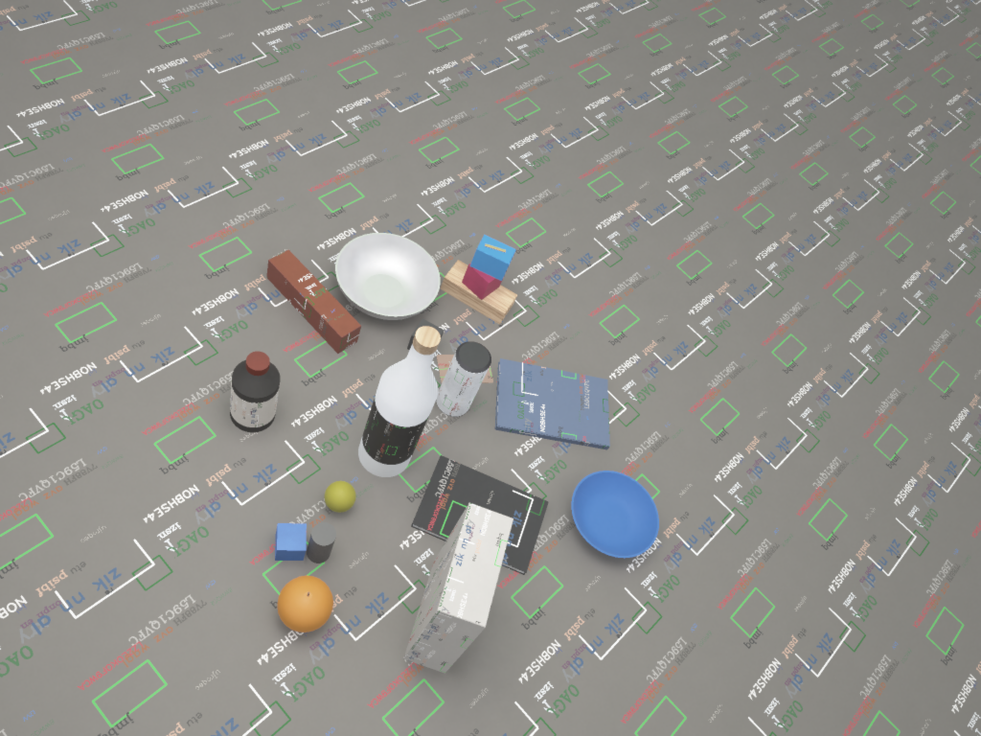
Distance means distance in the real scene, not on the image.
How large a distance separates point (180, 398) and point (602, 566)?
64.5cm

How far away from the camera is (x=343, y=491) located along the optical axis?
1178mm

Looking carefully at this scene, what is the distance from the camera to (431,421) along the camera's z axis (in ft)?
4.345

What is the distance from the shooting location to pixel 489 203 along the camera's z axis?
160.6 centimetres

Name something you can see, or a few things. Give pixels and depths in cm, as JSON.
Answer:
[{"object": "box", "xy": [313, 301], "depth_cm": 132.8}]

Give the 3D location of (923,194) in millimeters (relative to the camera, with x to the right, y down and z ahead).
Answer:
(984, -395, 1997)

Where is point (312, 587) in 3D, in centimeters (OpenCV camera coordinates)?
(-21.8, 27.0, 107.8)

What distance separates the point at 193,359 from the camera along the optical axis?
1.272m

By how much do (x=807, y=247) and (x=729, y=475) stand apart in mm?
610

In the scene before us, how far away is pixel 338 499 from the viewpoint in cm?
117.5

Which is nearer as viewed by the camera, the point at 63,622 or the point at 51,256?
the point at 63,622

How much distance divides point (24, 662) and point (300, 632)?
12.16 inches

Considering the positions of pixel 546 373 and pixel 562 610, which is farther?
pixel 546 373

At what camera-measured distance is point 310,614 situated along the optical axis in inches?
41.93

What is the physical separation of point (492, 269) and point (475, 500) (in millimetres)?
371

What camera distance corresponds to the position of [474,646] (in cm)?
115.7

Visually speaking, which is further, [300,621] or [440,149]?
[440,149]

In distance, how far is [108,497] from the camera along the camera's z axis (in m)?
1.132
